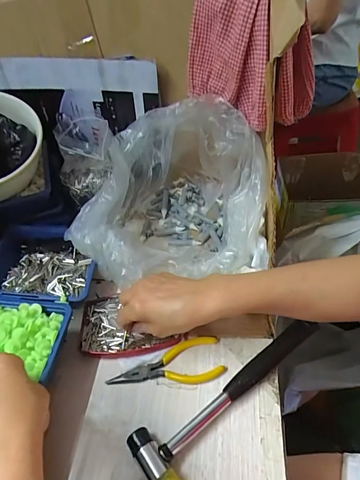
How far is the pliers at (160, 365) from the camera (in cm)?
36.5
